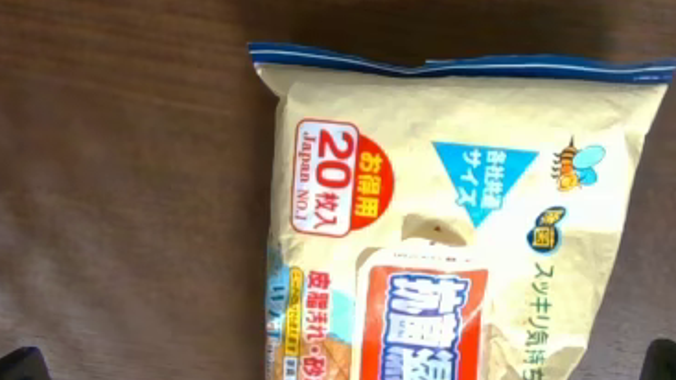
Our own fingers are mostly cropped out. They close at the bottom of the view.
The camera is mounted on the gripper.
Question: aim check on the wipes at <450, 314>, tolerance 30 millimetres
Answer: no

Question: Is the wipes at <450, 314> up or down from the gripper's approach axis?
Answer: down

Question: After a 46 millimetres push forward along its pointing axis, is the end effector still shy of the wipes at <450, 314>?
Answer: yes

